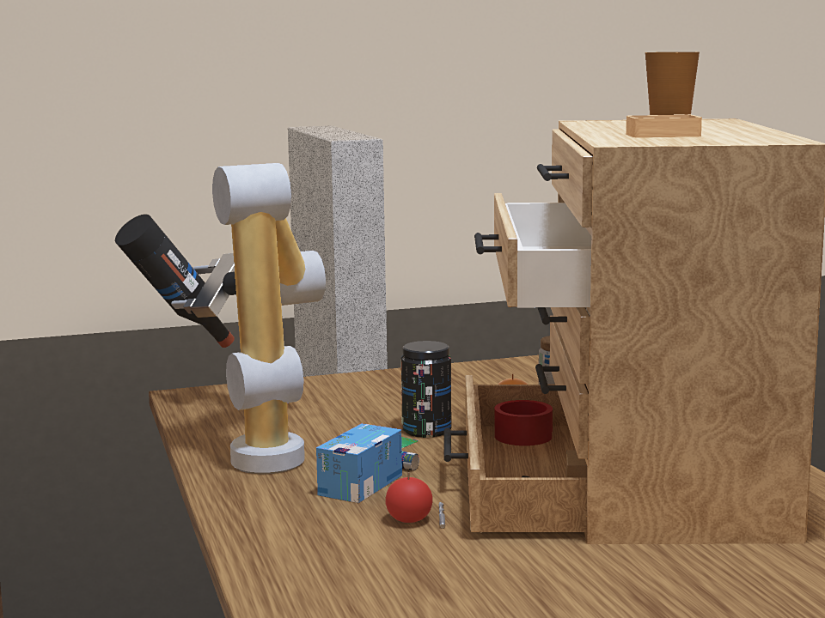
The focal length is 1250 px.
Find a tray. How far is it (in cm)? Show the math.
Position in the image: (663, 125)
Endpoints: (626, 126), (700, 126)
Apparent span = 700 − 626 = 74 px
Real span ≈ 9.6 cm
Distance = focal length × real span / apparent span = 1250 × 9.6 / 74 = 162.2 cm
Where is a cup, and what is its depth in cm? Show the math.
Position in the image: (671, 81)
Endpoints: (672, 51), (672, 114)
Apparent span = 114 − 51 = 63 px
Real span ≈ 8.5 cm
Distance = focal length × real span / apparent span = 1250 × 8.5 / 63 = 168.7 cm
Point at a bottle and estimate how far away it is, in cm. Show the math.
Position in the image: (167, 269)
Endpoints: (162, 296), (194, 270)
Apparent span = √((194 − 162)² + (296 − 270)²) = 41 px
Real span ≈ 7.3 cm
Distance = focal length × real span / apparent span = 1250 × 7.3 / 41 = 222.6 cm
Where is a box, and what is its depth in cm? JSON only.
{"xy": [358, 463], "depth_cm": 176.0}
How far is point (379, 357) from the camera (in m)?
4.491
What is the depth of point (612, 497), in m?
1.603
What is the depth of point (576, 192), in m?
1.610
